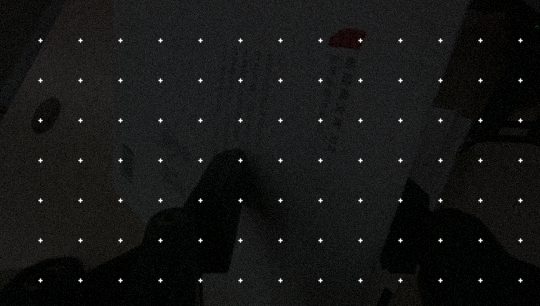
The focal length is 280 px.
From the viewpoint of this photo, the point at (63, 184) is 29.6 centimeters away.
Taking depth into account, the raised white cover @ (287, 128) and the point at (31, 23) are 171.3 centimeters apart.
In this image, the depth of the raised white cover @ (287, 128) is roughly 8.7 centimeters.
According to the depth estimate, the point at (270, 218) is 9.6 centimeters from the camera.
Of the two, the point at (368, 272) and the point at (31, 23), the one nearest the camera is the point at (368, 272).
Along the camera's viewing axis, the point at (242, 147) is 10.2 centimeters out.
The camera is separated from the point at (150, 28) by 15.3 centimeters.
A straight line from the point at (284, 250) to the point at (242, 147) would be 3.9 centimeters long.
